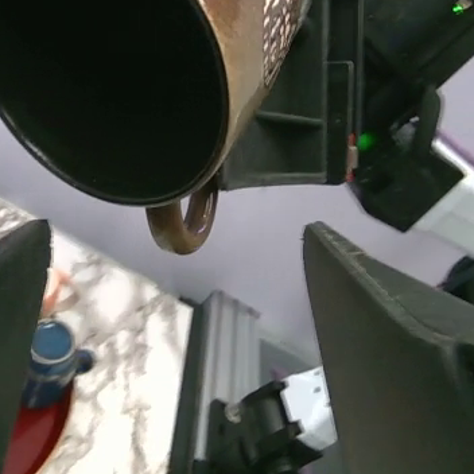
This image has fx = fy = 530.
If the blue dotted mug near (57, 361) and the dark mug near (132, 12) got mixed up and traded places, where would the dark mug near (132, 12) sit relative to the blue dotted mug near (57, 361) afterward, right or left? Answer in JSON.
Answer:
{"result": "left"}
With depth measured from the camera, does `depth(the blue dotted mug near (57, 361)) < depth(the dark mug near (132, 12))` hold? Answer in JSON.
Answer:
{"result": "no"}
Sorting objects by depth in ascending order, with depth measured from the camera, which comes first, the blue dotted mug near (57, 361) or the dark mug near (132, 12)? Answer in JSON.
Answer:
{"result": "the dark mug"}
The dark mug near (132, 12) should sit in the middle of the final image. Adding canvas is not allowed, only trimming: which side, left or right? Answer in JSON.
Answer:
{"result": "right"}
